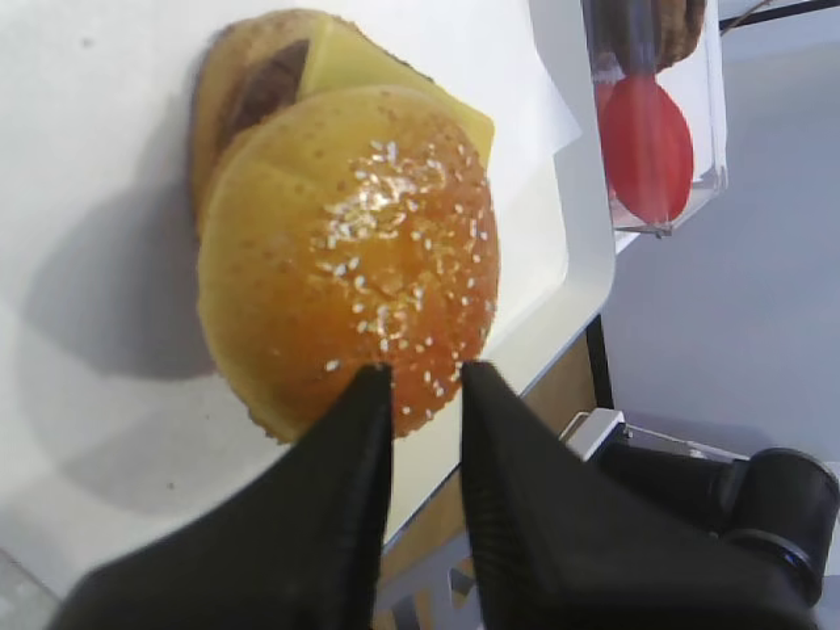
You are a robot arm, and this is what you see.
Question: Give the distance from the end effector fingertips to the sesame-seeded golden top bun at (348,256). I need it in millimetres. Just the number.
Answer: 39

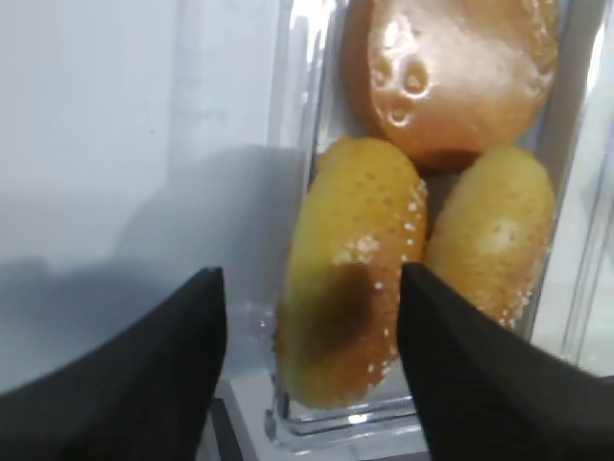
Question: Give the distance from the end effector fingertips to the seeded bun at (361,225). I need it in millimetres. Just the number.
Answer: 27

